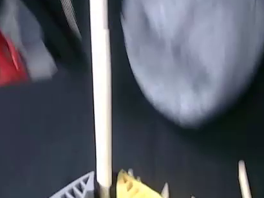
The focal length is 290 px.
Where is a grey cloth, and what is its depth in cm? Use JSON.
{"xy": [193, 51], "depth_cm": 26.9}
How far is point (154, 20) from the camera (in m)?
0.284
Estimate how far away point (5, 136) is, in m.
0.413
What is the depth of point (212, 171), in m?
0.299
